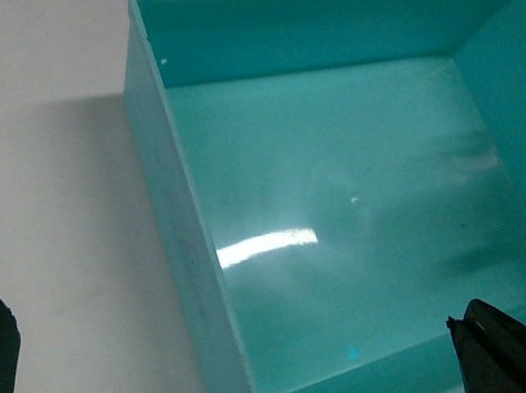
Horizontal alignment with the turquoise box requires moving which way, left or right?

right

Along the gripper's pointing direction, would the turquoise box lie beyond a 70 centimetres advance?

no

